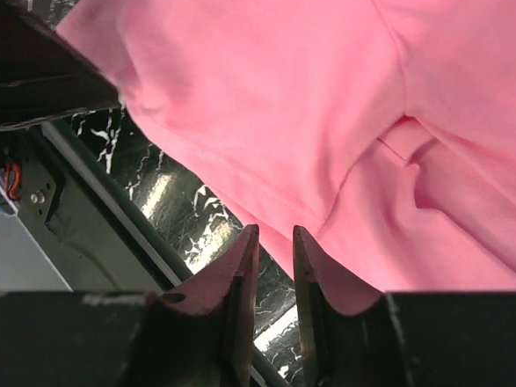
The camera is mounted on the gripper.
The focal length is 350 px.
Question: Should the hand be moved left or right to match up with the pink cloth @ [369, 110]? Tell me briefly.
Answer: Relative to the end effector, the pink cloth @ [369, 110] falls on the right.

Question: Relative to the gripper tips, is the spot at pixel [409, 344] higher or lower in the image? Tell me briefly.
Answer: The spot at pixel [409, 344] is lower in the image.

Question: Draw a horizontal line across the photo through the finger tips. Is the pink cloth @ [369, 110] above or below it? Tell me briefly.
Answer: The pink cloth @ [369, 110] appears above the finger tips in the photo.

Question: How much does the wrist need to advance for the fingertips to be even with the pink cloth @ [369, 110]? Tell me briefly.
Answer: Along the tool axis, the pink cloth @ [369, 110] sits beyond the tool tip by 56 millimetres.

